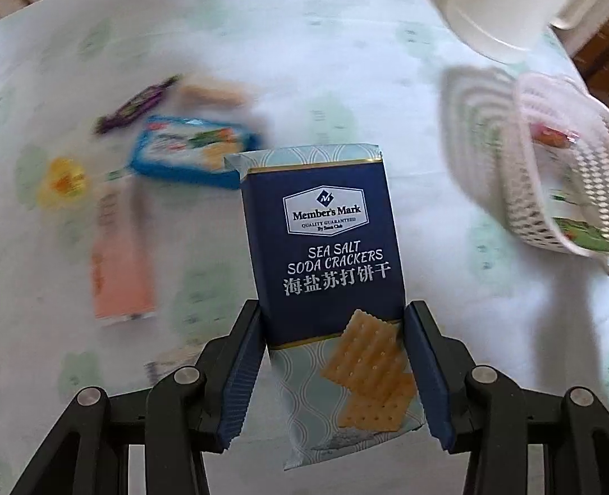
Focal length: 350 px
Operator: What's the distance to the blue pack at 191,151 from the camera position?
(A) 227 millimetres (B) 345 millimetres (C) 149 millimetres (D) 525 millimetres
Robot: A
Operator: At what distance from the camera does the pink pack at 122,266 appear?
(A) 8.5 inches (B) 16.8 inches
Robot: A
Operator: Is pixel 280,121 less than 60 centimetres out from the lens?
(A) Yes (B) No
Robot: A
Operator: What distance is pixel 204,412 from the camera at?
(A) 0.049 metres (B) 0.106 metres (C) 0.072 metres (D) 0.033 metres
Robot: C
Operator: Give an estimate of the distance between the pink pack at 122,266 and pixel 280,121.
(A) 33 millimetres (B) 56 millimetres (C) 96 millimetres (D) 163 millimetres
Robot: D
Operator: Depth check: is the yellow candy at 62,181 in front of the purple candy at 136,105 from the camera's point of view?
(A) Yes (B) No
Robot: A
